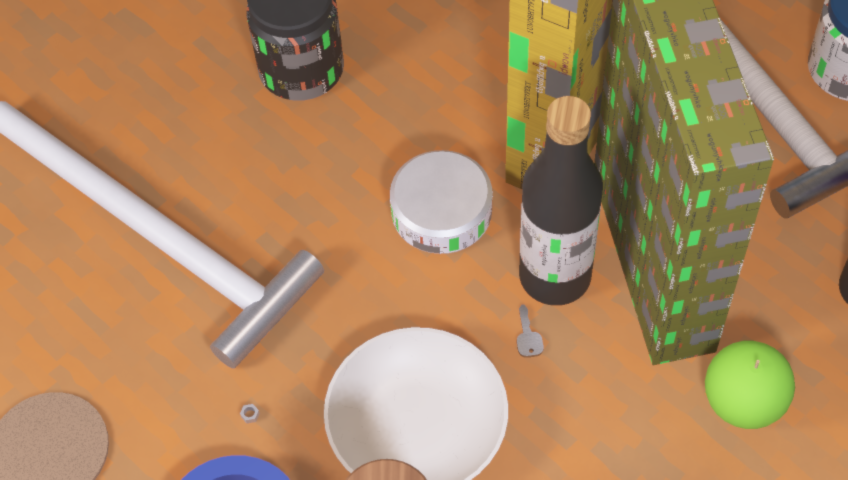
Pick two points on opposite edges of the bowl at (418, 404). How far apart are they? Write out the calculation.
Real span ~ 14.1 cm
Opposite edges: (325, 404), (507, 404)
Span in the image = 507 - 325 = 182 px
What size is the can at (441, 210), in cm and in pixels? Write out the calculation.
Real span ~ 8.8 cm
Opposite edges: (441, 150), (441, 253)
Span in the image = 253 - 150 = 103 px
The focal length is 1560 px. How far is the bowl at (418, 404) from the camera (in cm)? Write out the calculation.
Depth = focal length * real span / span in the image = 1560 * 14.1 / 182 = 120.9 cm
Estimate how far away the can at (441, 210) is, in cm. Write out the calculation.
Depth = focal length * real span / span in the image = 1560 * 8.8 / 103 = 133.3 cm
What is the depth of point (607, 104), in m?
1.213
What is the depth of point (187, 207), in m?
1.327
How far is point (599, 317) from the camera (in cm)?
126.2
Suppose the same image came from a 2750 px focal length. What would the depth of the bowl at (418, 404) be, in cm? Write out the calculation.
Depth = focal length * real span / span in the image = 2750 * 14.1 / 182 = 213.0 cm
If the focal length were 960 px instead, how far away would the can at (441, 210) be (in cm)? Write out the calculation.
Depth = focal length * real span / span in the image = 960 * 8.8 / 103 = 82.0 cm
